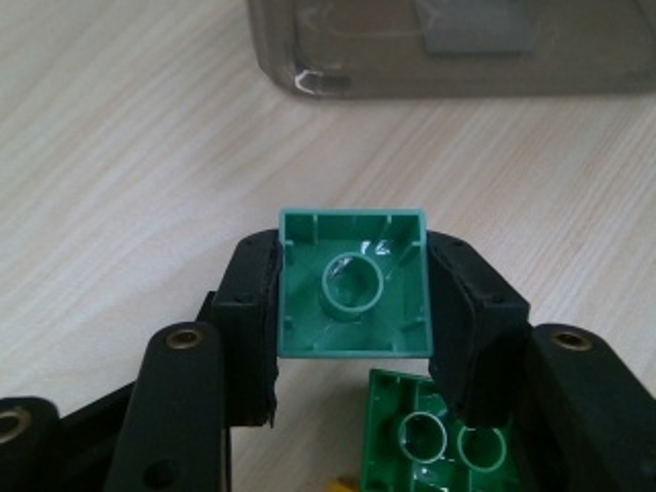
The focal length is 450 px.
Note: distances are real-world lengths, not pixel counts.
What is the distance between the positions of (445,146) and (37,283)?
0.161m

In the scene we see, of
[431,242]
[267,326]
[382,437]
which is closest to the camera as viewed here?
[267,326]

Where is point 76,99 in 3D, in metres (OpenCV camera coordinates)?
(-0.102, -0.060, 0.177)

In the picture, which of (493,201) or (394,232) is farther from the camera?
(493,201)

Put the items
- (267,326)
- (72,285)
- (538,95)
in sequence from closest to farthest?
(267,326) < (72,285) < (538,95)

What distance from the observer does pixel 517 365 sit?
0.077 meters

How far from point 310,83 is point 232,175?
0.174 feet

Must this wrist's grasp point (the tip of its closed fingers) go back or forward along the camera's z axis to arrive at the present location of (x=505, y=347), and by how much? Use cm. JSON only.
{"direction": "back", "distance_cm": 3.8}

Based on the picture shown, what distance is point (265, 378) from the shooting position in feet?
0.252

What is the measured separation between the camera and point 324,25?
19.9 cm

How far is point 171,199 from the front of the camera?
0.538ft

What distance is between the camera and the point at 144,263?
15.4cm

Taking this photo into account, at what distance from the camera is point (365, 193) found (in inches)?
6.76

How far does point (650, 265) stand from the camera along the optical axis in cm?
17.1

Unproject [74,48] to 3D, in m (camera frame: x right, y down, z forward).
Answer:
(-0.109, -0.085, 0.186)

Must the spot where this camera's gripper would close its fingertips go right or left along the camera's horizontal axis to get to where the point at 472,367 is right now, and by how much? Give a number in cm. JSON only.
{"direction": "right", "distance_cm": 2.0}

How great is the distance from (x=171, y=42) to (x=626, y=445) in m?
0.206

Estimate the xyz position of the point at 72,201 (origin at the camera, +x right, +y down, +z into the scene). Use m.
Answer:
(-0.094, -0.016, 0.160)

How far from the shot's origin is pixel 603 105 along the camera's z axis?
19.7cm

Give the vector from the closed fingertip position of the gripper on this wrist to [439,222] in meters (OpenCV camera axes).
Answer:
(0.037, -0.016, 0.056)

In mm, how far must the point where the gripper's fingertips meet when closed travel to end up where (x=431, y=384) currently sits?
41

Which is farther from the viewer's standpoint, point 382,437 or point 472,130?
point 472,130

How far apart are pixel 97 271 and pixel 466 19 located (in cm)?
19.1

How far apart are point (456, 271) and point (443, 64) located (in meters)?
0.140

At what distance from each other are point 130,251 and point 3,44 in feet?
0.379

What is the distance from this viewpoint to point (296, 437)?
0.138 metres

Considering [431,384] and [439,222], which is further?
[439,222]
